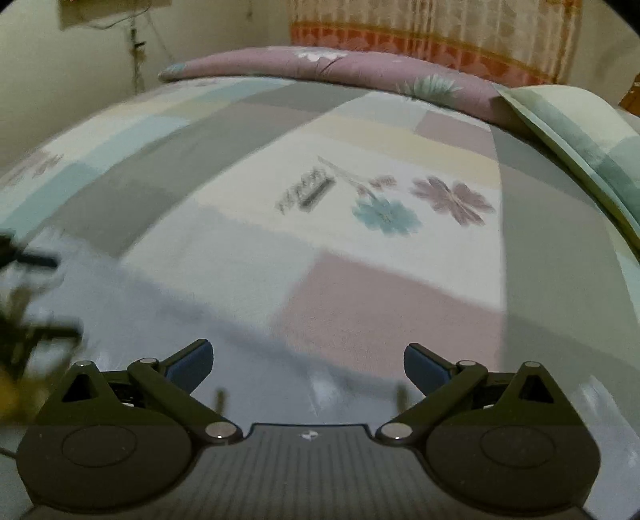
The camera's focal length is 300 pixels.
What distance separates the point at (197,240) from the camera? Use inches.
10.7 inches

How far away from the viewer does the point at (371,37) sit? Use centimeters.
172.7 centimeters

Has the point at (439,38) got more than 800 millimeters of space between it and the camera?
yep

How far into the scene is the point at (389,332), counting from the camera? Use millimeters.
210 millimeters

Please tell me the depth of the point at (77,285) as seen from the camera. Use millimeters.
226 millimeters

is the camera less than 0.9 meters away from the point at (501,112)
yep

